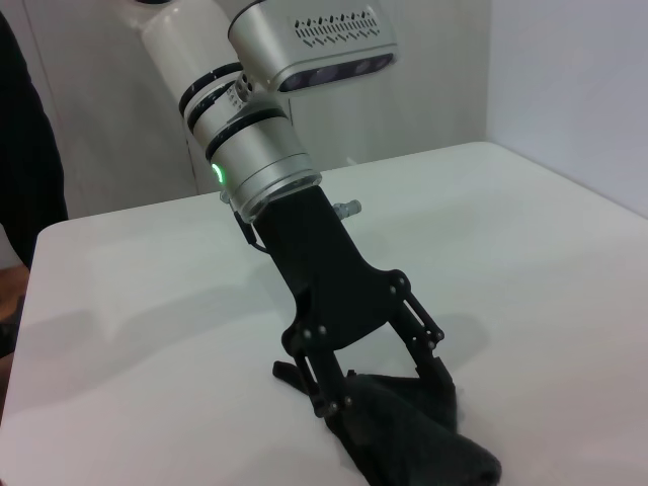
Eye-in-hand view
* **sensor-to-point at <241, 420> distance:** 408 mm
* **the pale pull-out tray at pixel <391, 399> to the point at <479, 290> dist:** can't see any pale pull-out tray
* **distant one of the point at <367, 122>, the point at <412, 442>:** the point at <367, 122>
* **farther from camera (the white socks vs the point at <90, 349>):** not in the image
* **can see the rag:** yes
